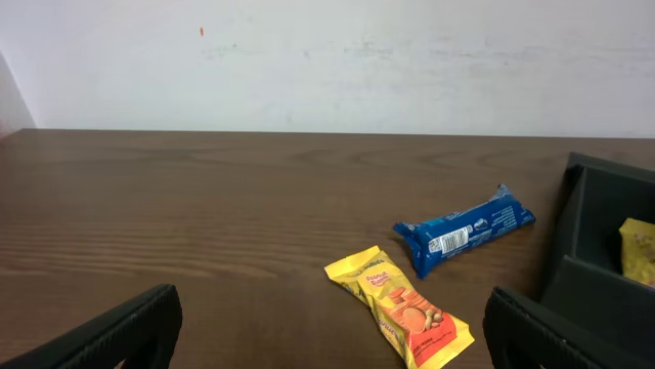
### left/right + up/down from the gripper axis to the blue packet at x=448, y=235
Right 11.3 centimeters, down 10.9 centimeters

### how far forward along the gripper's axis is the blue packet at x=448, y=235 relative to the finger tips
19.1 centimeters

